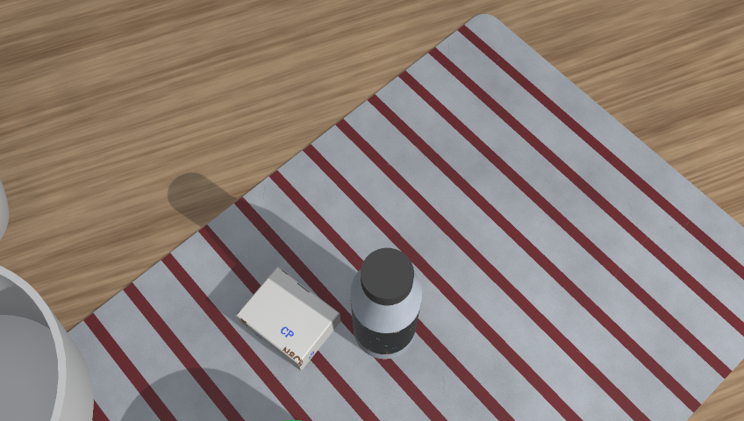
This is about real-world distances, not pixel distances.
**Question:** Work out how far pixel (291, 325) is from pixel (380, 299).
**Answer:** 113 mm

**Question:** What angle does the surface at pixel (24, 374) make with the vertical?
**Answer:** 90°

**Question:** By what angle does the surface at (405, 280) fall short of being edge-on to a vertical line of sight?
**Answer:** 90°

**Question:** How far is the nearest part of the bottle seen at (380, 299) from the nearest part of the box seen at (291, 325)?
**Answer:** 9 mm

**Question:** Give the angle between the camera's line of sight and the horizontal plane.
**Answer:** 67°

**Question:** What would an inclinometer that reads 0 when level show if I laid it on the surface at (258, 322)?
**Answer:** 0°

